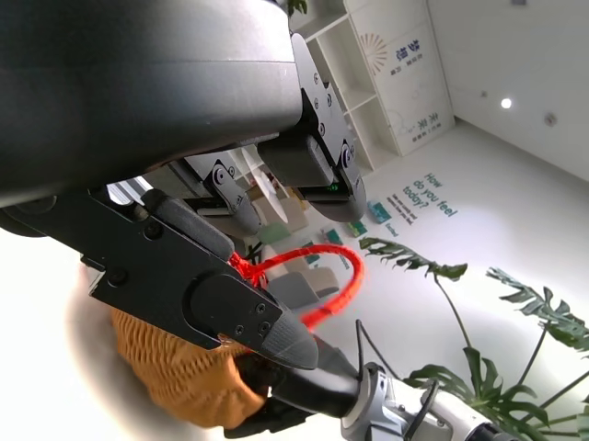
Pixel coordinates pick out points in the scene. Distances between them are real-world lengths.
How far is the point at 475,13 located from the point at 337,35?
1.26m

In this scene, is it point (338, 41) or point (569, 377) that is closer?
point (569, 377)

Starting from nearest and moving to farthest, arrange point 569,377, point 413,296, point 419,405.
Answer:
1. point 419,405
2. point 569,377
3. point 413,296

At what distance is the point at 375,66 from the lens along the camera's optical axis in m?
3.63

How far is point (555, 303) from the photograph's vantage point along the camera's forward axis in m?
2.46

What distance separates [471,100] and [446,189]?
968mm

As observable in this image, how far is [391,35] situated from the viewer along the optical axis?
3.50 metres

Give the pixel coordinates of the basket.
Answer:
(170, 368)

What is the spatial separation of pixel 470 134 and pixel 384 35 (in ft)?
4.69

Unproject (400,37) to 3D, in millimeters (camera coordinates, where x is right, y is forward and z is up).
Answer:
(986, 3530, 1792)

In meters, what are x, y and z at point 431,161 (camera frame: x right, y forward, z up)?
(1.434, 3.966, 0.648)

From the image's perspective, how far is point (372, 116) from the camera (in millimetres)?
4128

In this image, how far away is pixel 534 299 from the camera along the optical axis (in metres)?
1.97

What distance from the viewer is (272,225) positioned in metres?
3.33

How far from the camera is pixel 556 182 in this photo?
3.06 m

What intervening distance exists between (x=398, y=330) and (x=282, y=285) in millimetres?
982

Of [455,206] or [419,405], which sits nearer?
[419,405]

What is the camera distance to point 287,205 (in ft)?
11.93
